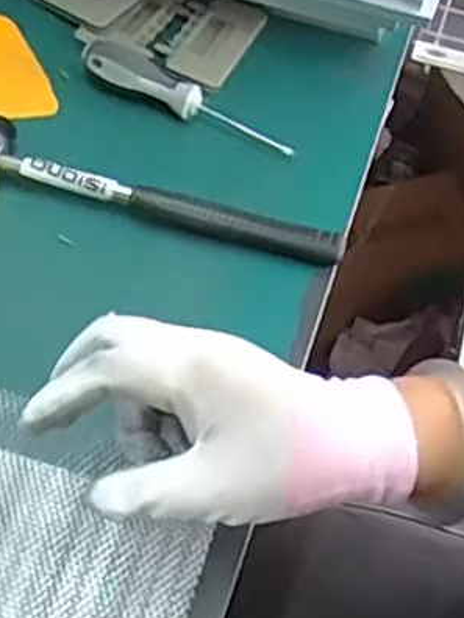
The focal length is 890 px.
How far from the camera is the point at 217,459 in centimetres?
36.9

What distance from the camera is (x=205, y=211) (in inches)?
21.64

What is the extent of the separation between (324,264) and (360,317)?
749 mm

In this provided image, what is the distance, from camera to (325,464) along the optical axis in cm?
37.2

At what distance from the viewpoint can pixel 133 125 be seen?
1.964ft

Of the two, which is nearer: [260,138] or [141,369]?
[141,369]

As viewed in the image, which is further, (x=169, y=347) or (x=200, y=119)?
(x=200, y=119)

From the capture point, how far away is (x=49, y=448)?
1.317ft

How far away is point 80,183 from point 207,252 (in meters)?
0.089

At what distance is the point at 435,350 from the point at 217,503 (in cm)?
99.4

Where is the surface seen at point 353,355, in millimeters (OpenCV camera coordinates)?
(177, 68, 1315)

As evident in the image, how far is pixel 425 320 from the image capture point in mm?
1297

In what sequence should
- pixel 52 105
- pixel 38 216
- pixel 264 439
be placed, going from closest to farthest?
pixel 264 439, pixel 38 216, pixel 52 105

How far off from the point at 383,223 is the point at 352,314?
136 mm

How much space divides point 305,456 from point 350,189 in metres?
0.292

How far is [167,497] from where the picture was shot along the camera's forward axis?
372 millimetres

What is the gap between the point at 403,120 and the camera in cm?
128.6

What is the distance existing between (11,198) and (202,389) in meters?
0.244

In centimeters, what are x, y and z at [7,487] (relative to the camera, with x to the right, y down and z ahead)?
(-10.2, 8.1, 39.5)

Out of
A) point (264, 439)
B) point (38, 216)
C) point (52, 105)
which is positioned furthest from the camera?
point (52, 105)

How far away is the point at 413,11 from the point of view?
58.8 cm

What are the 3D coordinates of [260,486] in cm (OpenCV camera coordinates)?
(1.2, 7.3, 36.8)

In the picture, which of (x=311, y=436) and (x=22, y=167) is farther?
(x=22, y=167)
